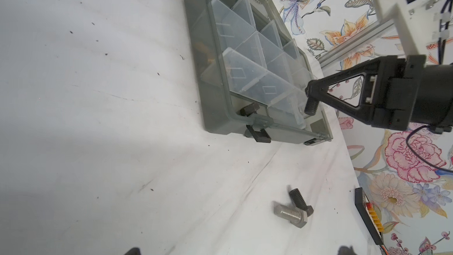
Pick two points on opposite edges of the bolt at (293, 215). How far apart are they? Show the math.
Actual size ≈ 5.2 cm
Endpoints: (274, 207), (307, 221)
Size in pixels = √((307 − 274)² + (221 − 207)²) = 36 px
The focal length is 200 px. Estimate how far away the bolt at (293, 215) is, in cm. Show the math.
Depth = focal length × actual size / size in pixels = 200 × 5.2 / 36 = 28.9 cm
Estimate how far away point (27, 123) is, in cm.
12.0
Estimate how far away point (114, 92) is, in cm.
16.2
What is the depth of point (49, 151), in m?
0.123
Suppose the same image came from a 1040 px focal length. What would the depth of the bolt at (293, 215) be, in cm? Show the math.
Depth = focal length × actual size / size in pixels = 1040 × 5.2 / 36 = 150.2 cm
